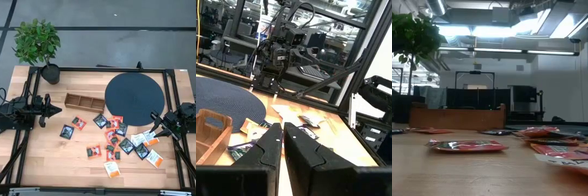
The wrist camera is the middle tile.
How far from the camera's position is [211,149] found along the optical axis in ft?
0.858

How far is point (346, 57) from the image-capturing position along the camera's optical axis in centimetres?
385.6

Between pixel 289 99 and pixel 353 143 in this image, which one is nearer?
pixel 353 143

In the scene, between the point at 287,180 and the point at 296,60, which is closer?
the point at 287,180

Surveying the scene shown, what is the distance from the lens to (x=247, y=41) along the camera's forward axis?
111.8cm

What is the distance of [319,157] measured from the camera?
0.213 feet

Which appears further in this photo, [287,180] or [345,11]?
[345,11]

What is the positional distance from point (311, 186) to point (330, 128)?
0.602 meters

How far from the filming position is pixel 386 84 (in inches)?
35.26

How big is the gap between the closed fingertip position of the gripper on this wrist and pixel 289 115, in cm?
49.5

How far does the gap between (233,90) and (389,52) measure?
190.6 cm

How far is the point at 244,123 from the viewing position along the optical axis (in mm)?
444

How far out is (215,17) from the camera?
310.0 centimetres

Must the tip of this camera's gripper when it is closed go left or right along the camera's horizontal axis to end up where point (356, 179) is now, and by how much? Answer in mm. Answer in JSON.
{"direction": "right", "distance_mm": 19}

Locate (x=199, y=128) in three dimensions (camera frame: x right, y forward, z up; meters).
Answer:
(-0.192, 0.334, -0.063)

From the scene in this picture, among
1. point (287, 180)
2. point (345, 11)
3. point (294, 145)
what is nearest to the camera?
point (294, 145)

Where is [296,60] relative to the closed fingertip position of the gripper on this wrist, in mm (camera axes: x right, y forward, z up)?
(14, 455, 139)

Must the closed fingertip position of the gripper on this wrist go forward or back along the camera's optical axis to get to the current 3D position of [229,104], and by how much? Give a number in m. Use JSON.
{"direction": "forward", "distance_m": 0.425}

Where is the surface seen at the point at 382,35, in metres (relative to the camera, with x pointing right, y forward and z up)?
(0.333, 0.731, 0.238)

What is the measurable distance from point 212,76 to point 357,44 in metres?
3.488

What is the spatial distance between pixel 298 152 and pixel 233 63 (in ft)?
9.623

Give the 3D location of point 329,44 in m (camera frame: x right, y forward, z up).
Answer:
(0.706, 3.796, 1.096)

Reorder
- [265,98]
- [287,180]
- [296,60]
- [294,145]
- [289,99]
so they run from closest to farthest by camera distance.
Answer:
[294,145], [287,180], [296,60], [265,98], [289,99]

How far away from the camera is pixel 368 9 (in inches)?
138.16

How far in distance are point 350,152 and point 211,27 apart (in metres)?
3.441

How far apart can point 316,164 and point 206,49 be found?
10.979 feet

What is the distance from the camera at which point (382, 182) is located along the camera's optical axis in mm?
38
